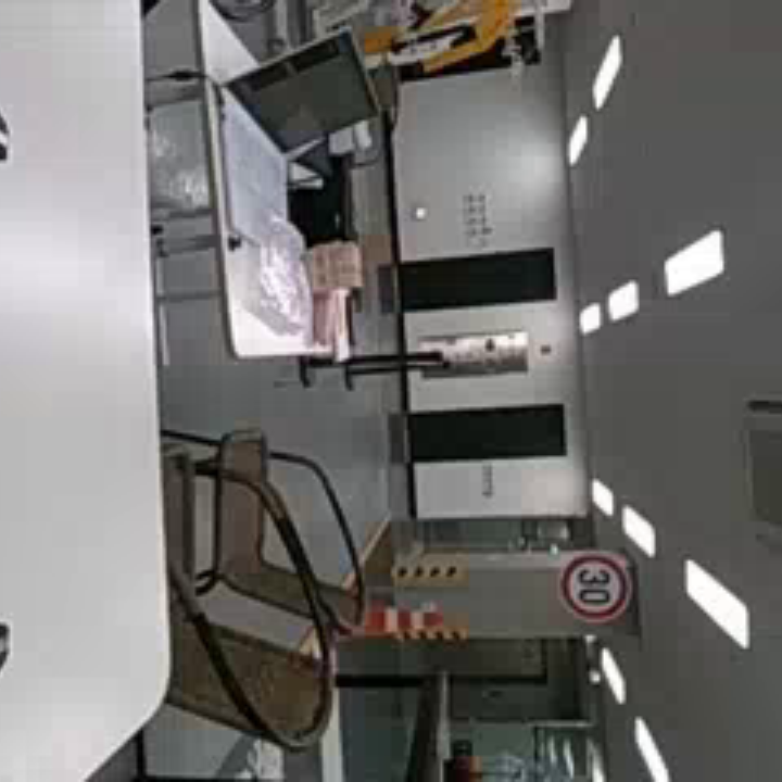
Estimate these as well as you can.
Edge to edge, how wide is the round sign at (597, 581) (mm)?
around 434 millimetres
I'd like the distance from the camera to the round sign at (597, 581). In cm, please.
around 454.9 centimetres
